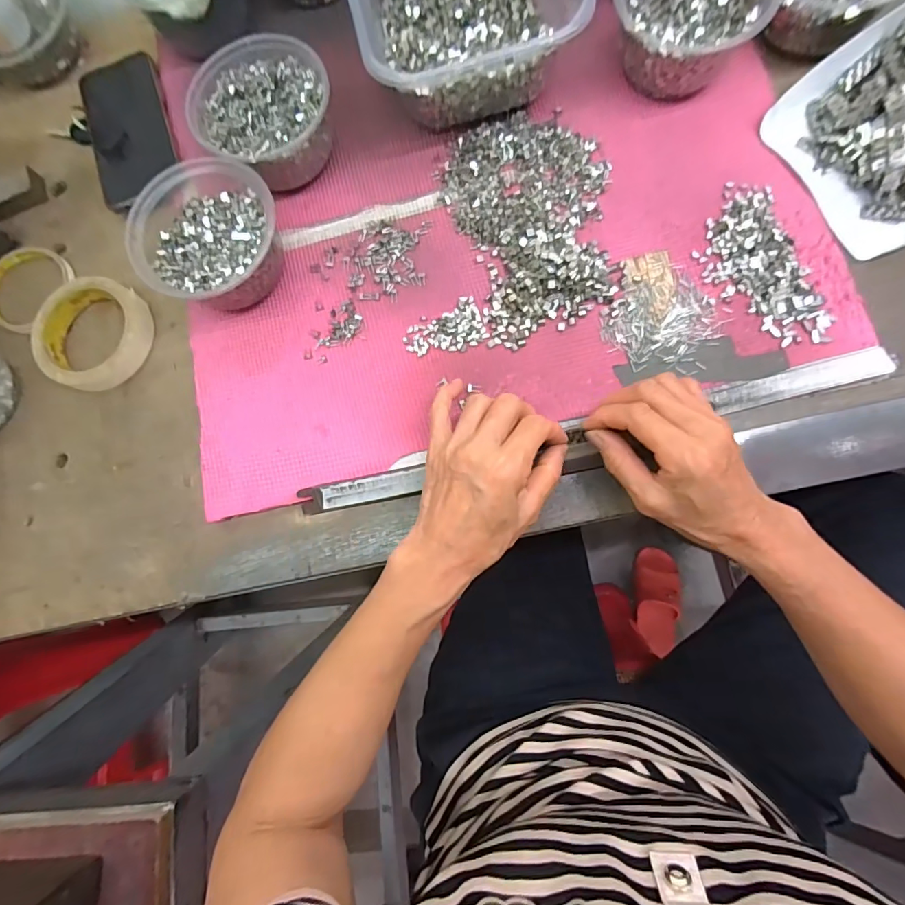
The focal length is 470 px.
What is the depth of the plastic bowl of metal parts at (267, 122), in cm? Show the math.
Opposite edges: (274, 33), (275, 192)
Actual size ≈ 13.6 cm
Apparent size = √((275 − 274)² + (192 − 33)²) = 159 px
Distance = focal length × actual size ÷ apparent size = 470 × 13.6 ÷ 159 = 40.2 cm
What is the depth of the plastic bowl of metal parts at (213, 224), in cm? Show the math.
Opposite edges: (125, 235), (279, 235)
Actual size ≈ 12.6 cm
Apparent size = 279 − 125 = 154 px
Distance = focal length × actual size ÷ apparent size = 470 × 12.6 ÷ 154 = 38.5 cm
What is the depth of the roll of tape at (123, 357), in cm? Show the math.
Opposite edges: (30, 334), (154, 334)
Actual size ≈ 11.0 cm
Apparent size = 154 − 30 = 124 px
Distance = focal length × actual size ÷ apparent size = 470 × 11.0 ÷ 124 = 41.7 cm
